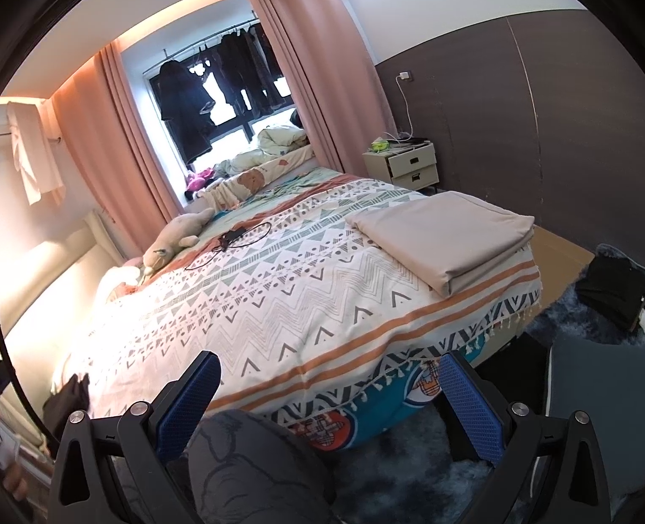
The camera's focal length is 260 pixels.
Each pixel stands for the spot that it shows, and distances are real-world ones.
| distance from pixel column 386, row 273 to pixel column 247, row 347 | 0.337 m |
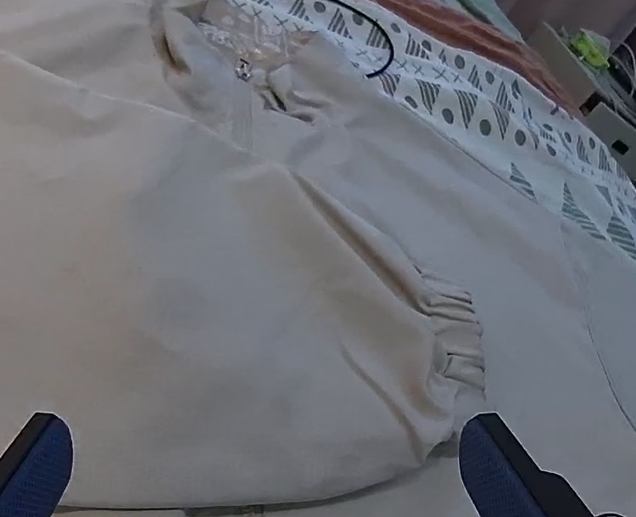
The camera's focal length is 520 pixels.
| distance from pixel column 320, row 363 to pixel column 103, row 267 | 0.114 m |
